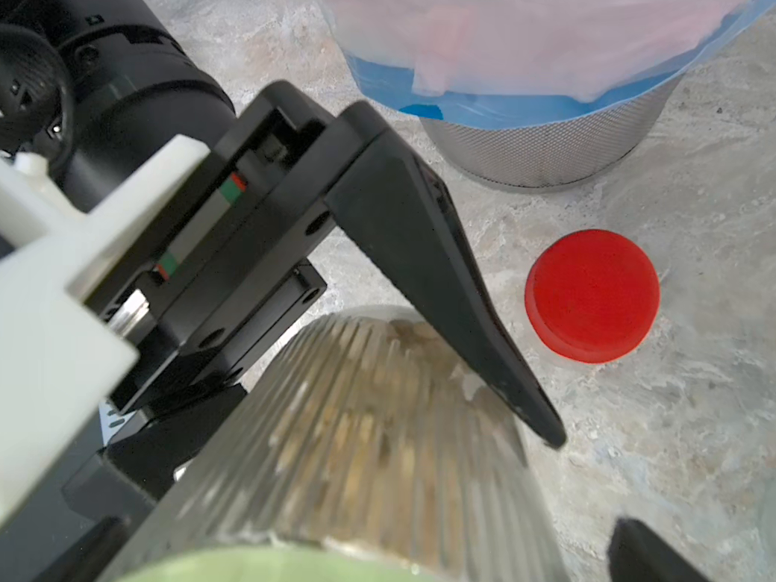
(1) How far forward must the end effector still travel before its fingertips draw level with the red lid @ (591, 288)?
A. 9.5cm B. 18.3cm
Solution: B
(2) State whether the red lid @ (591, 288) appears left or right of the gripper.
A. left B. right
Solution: B
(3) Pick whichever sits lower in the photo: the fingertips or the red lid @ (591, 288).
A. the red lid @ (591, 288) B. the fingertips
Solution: B
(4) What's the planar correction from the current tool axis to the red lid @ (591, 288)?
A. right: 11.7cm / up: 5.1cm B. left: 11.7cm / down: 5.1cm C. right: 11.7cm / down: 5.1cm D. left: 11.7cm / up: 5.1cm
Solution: C
